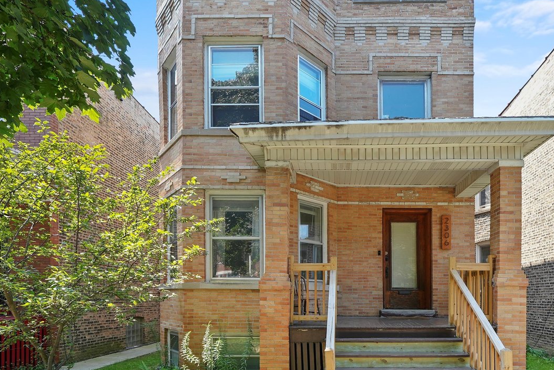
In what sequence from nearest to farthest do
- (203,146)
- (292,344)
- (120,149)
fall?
(292,344) < (203,146) < (120,149)

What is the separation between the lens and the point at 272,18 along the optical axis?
9.46 m

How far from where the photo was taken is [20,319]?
21.5 feet

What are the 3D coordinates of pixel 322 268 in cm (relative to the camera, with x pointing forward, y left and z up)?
(735, -68, -123)

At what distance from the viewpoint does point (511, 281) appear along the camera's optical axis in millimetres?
6603

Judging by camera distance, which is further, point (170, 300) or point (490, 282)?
point (170, 300)

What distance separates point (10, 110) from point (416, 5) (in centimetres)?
860

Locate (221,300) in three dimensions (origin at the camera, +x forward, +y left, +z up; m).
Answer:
(9.02, 0.99, -2.08)

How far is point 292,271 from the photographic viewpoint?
7.49m

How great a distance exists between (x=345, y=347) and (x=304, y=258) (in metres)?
2.44

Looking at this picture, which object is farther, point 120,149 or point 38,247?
point 120,149

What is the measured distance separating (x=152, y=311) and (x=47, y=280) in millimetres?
10094

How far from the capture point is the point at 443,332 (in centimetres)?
724

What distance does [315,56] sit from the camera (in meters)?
10.1

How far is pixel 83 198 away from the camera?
683 cm

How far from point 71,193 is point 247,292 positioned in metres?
3.56

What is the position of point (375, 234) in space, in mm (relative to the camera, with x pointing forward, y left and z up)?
(9758, -1955, -979)

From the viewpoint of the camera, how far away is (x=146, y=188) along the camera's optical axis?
7.39m

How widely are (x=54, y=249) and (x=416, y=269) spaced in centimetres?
656

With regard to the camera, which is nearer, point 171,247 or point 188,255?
point 188,255

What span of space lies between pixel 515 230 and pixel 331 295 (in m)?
2.73

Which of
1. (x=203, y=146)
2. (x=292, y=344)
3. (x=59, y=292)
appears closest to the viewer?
(x=59, y=292)

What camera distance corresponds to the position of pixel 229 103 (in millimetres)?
9600
